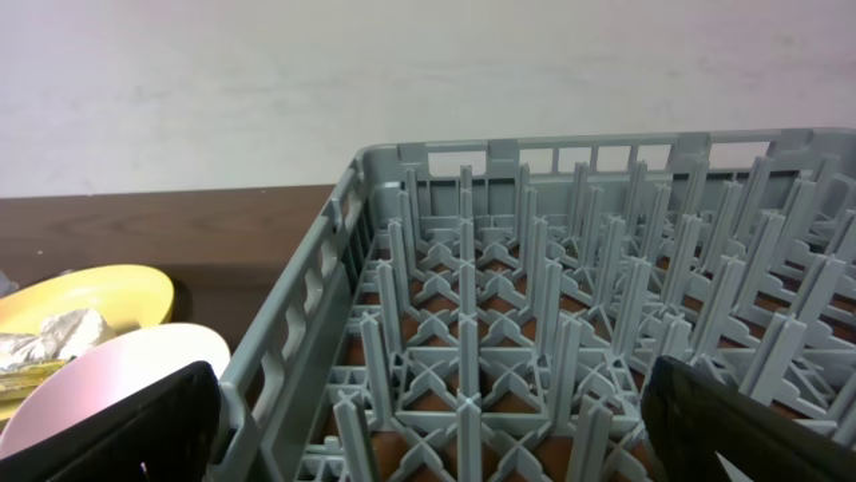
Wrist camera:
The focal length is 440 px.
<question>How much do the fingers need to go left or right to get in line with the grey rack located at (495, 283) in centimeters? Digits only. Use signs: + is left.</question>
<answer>-6.1</answer>
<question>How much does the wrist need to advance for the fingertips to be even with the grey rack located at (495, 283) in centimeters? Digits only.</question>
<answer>25.7</answer>
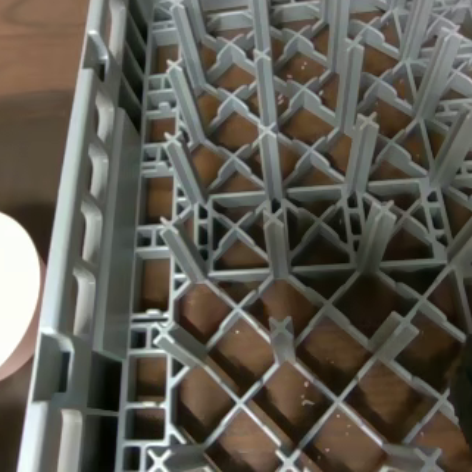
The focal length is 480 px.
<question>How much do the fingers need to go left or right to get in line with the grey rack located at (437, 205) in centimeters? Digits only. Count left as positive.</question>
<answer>-14.4</answer>
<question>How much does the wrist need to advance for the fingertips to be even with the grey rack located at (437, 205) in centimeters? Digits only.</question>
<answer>20.8</answer>
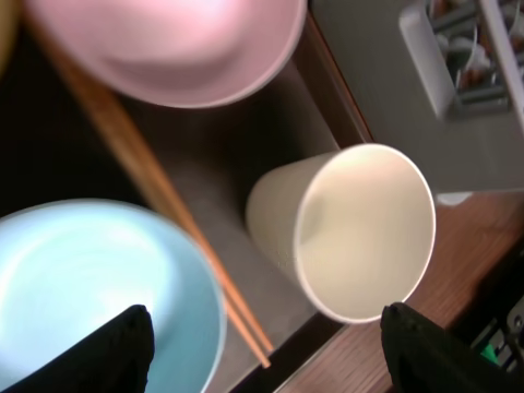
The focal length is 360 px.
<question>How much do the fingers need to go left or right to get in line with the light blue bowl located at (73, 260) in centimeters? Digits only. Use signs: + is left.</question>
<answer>9.7</answer>
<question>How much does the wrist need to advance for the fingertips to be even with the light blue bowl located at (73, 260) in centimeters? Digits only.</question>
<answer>7.6</answer>
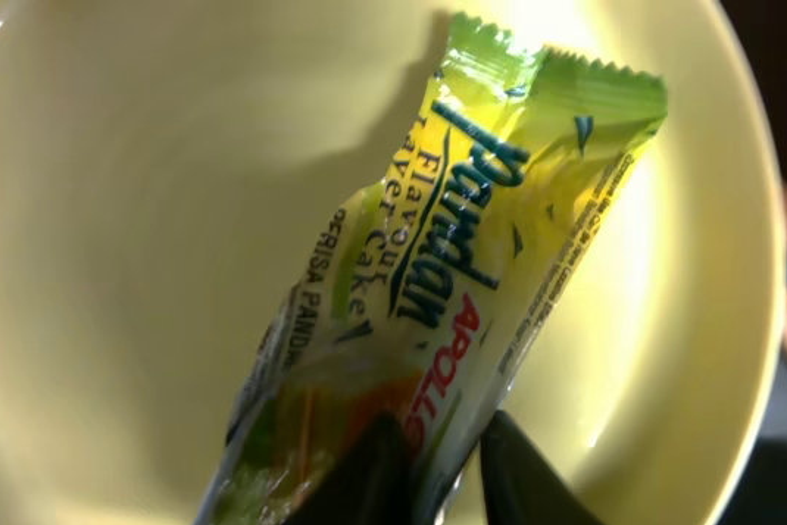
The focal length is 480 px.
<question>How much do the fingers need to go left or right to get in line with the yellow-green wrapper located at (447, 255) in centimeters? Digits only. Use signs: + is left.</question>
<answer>-0.3</answer>
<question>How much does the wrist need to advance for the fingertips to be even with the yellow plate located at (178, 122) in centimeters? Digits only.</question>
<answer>3.8</answer>
